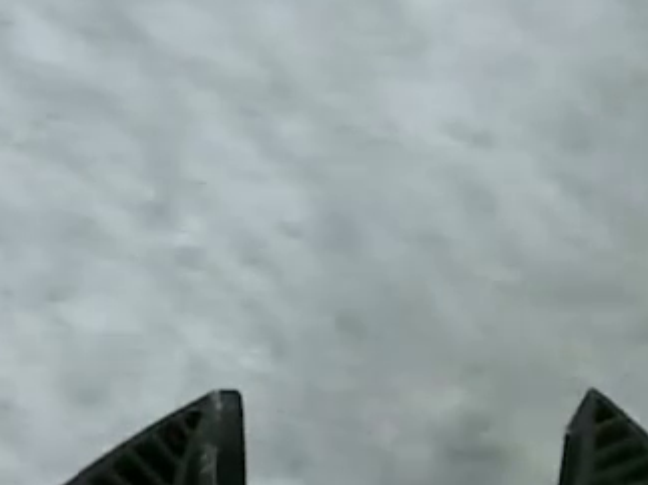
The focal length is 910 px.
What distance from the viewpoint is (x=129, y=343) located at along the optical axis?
147 millimetres

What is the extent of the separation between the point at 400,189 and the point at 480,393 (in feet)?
0.13

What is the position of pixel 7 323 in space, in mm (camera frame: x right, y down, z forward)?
(-52, 13, 147)

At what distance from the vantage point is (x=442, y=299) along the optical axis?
0.15 meters

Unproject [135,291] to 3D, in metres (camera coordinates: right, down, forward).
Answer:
(-0.031, 0.008, 0.147)

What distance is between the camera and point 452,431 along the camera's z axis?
16.0cm

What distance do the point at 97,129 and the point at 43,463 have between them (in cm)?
5.6

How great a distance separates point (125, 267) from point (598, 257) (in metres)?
0.08

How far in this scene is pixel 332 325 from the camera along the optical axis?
15.1 centimetres

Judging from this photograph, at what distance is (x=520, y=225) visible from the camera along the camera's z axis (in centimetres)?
15.4

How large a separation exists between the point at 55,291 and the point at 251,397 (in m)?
0.04

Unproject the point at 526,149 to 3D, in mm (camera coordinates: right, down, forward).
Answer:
(33, -15, 152)

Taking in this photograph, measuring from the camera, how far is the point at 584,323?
0.526 feet

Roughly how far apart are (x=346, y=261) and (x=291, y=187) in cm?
1.5

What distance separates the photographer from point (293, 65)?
0.483 feet

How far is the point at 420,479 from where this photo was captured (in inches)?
6.36

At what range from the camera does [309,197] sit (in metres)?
0.15
